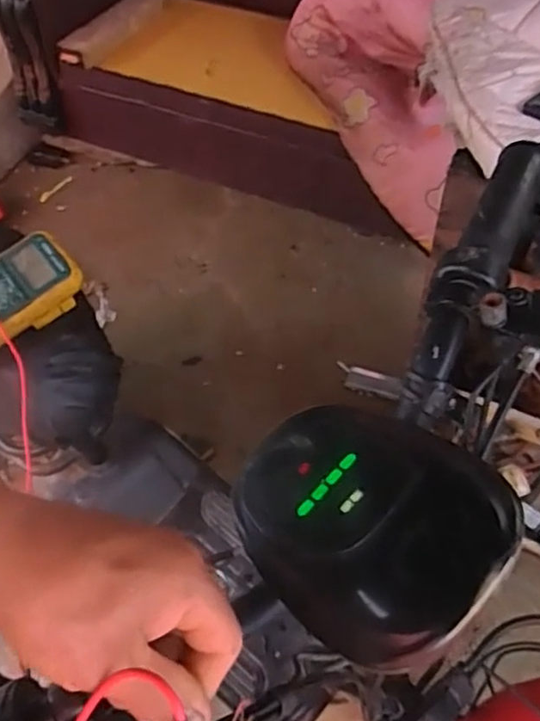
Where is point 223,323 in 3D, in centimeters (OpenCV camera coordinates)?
(-11.9, -9.4, 169.3)

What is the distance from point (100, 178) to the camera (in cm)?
202.7

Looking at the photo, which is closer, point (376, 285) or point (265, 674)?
point (265, 674)

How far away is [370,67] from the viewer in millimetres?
1583

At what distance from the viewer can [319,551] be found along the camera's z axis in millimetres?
326

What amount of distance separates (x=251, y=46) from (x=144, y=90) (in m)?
0.307

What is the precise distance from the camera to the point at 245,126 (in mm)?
1606

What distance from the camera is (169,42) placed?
71.18 inches

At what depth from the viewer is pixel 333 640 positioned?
313mm

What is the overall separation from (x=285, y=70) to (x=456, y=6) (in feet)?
3.473

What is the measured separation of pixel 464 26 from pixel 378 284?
1.051m

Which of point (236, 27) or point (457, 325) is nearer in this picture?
point (457, 325)

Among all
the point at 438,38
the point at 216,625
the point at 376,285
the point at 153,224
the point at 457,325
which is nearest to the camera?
the point at 216,625

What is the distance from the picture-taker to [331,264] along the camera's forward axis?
1802 millimetres

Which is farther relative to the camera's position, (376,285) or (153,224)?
(153,224)

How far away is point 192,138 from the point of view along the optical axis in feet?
5.613

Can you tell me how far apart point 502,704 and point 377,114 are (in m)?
1.237

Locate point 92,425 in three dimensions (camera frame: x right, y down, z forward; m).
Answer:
(-0.206, 0.074, 0.761)

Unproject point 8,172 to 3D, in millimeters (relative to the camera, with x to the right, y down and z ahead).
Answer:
(-804, -576, 2023)

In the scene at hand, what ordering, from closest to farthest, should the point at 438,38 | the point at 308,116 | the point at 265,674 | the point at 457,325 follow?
the point at 457,325, the point at 438,38, the point at 265,674, the point at 308,116

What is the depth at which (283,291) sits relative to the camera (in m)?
1.762

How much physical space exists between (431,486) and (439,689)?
11.54 inches

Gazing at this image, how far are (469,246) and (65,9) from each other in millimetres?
1668
